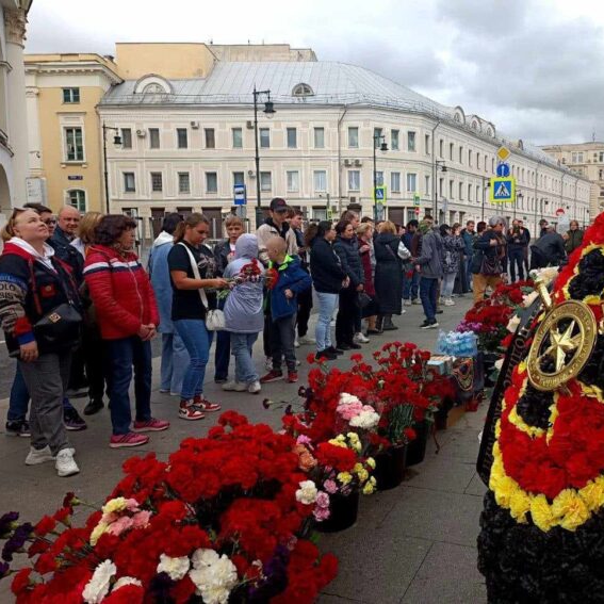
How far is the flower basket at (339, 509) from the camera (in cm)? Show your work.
Endpoints: (352, 491), (336, 532)
Actual span ≈ 24.7 cm
Span in the image = √((352 - 336)² + (532 - 491)²) = 44 px
Focal length ≈ 610 px
Depth = focal length × actual span / span in the image = 610 × 24.7 / 44 = 342.4 cm
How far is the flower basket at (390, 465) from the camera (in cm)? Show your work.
Endpoints: (390, 446), (390, 489)
Actual span ≈ 27.4 cm
Span in the image = 489 - 446 = 43 px
Depth = focal length × actual span / span in the image = 610 × 27.4 / 43 = 388.7 cm
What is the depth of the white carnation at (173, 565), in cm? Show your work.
Endpoints: (156, 567), (190, 567)
Actual span ≈ 11.5 cm
Span in the image = 190 - 156 = 34 px
Depth = focal length × actual span / span in the image = 610 × 11.5 / 34 = 206.3 cm
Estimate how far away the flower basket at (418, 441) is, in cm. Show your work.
Endpoints: (423, 420), (413, 466)
Actual span ≈ 33.6 cm
Span in the image = √((423 - 413)² + (466 - 420)²) = 47 px
Depth = focal length × actual span / span in the image = 610 × 33.6 / 47 = 436.1 cm
